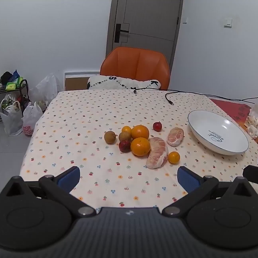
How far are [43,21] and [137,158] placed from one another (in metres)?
1.834

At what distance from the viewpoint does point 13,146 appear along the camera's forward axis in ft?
3.956

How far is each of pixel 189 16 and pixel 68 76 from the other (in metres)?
1.641

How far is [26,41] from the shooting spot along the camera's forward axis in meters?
1.194

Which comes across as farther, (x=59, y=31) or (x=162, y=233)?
(x=59, y=31)

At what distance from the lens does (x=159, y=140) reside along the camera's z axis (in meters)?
0.326

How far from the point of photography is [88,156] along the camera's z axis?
0.947 ft

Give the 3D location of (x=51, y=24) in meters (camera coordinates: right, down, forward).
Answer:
(-0.882, -1.191, 1.191)

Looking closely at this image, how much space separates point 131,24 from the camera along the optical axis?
4.686 feet

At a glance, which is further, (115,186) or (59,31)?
(59,31)

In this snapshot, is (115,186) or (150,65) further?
(150,65)

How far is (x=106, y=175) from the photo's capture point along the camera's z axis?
256 mm

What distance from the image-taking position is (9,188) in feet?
0.208

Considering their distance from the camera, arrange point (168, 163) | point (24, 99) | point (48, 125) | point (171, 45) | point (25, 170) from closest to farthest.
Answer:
point (25, 170)
point (168, 163)
point (48, 125)
point (24, 99)
point (171, 45)

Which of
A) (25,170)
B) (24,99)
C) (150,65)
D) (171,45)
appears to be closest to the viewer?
(25,170)

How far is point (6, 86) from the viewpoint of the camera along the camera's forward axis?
4.038 feet

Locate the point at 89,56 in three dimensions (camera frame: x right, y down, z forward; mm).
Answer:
(-464, -868, 1558)

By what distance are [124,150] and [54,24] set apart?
174.1 centimetres

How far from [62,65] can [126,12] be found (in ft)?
3.244

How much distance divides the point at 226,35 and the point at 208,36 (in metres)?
0.247

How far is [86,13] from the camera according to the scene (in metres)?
1.230

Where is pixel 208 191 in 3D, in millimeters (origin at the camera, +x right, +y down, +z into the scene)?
(47, 36, 72)

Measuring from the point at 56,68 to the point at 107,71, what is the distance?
97.2 cm
